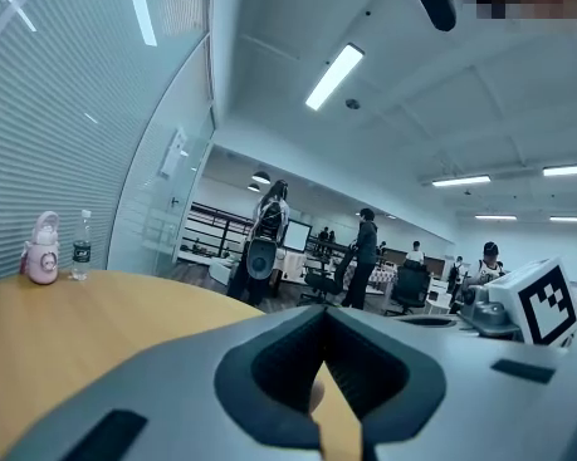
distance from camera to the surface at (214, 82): 1.75 metres
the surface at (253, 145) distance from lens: 3.29 metres
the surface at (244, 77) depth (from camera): 2.78 metres
